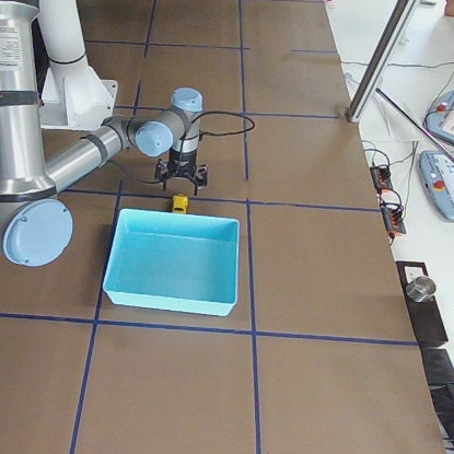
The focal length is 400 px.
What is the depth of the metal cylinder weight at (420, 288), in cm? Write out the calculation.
Edge pixels: (405, 288), (434, 288)
True size ≈ 7.8 cm
Size in pixels = 434 − 405 = 29 px
Distance = focal length × true size / size in pixels = 400 × 7.8 / 29 = 107.6 cm
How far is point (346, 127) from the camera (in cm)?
141.8
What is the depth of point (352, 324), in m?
1.020
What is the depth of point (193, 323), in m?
1.023
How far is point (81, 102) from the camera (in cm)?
142.3
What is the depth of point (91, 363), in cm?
96.6
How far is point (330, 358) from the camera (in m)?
0.974
